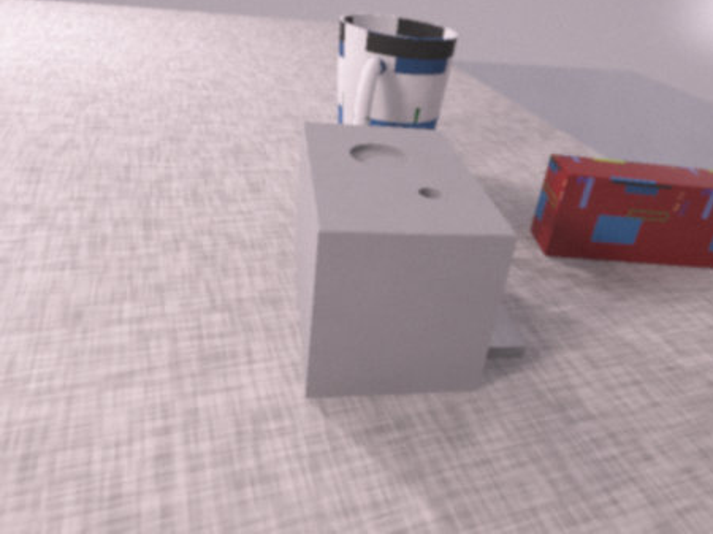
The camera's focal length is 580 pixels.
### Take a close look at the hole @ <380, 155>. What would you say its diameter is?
2.8 centimeters

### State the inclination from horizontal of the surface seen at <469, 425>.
0 degrees

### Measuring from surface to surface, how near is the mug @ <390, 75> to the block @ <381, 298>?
6.2 centimeters

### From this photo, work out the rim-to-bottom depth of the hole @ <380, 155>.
0.3 centimeters

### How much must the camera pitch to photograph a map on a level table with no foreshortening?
58 degrees

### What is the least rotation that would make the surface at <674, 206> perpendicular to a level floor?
0 degrees

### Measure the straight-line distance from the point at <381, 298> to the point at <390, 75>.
20.4 centimeters

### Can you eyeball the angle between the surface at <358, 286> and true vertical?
0 degrees

